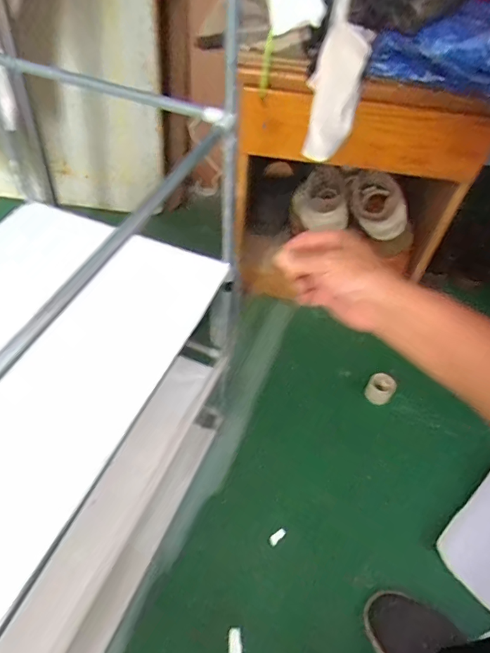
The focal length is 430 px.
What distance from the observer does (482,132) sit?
0.651 metres

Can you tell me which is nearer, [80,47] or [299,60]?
[299,60]

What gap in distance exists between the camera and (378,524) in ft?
2.394

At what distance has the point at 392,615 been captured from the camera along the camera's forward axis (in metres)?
0.583

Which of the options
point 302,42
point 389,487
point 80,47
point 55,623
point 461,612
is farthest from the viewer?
point 80,47

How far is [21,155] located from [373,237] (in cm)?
71.7

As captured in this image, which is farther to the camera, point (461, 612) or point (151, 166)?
point (151, 166)

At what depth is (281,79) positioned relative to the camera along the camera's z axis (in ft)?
2.021

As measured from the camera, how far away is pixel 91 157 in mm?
1073

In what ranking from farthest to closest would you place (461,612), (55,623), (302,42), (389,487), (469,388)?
(389,487)
(461,612)
(302,42)
(55,623)
(469,388)

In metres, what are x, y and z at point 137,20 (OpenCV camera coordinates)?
(-0.224, -0.640, 0.890)

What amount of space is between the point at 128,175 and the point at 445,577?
106.0cm

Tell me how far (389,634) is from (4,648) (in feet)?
1.534

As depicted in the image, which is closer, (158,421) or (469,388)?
(469,388)

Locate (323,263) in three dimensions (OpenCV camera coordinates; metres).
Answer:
(0.077, -0.062, 0.418)

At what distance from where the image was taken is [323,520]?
735 millimetres

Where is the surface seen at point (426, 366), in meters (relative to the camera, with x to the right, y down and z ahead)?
(0.173, 0.038, 0.406)

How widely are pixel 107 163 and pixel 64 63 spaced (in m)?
0.230

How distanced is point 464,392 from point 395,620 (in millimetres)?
383

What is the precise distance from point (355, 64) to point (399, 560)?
28.50 inches

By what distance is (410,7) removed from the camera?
460mm

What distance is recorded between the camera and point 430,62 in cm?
50.9

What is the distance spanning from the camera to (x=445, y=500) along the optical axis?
0.750 metres
